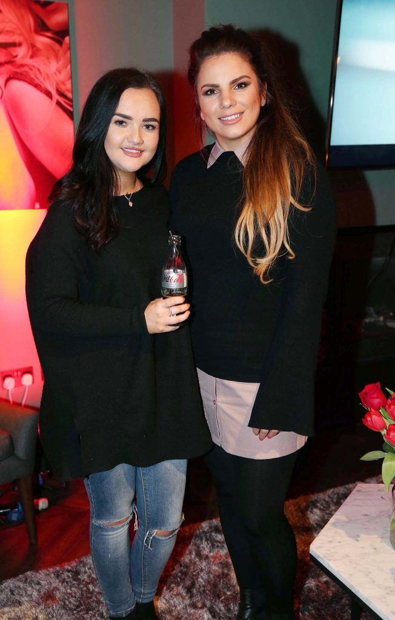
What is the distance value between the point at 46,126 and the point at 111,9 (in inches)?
24.0

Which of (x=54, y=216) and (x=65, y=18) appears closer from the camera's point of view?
(x=54, y=216)

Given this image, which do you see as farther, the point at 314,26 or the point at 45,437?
the point at 314,26

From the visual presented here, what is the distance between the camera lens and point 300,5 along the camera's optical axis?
270 cm

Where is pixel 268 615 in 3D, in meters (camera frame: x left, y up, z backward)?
(-0.19, -0.83, -1.60)

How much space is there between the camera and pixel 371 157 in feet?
9.92

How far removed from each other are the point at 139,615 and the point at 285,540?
517 millimetres

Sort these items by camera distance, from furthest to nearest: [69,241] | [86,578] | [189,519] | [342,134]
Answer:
[342,134]
[189,519]
[86,578]
[69,241]

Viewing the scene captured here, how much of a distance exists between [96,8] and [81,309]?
1863 millimetres

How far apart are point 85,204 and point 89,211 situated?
0.02 metres

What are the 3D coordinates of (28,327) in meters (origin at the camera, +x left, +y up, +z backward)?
(0.82, -0.08, -2.82)

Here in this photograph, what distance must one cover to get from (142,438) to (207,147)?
0.83m

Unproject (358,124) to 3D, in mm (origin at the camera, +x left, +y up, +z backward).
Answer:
(-802, 922, -2906)

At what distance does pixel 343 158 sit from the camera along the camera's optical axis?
2.92 meters

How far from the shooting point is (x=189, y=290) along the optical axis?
155cm

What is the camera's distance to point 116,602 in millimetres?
1606

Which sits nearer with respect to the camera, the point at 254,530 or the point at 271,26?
the point at 254,530

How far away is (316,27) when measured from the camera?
2775 millimetres

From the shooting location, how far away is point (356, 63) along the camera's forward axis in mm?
2789

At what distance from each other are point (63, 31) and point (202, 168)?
1417mm

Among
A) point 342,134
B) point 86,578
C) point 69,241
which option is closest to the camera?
point 69,241

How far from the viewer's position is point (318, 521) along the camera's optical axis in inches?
93.7

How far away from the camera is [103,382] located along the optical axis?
1.44m
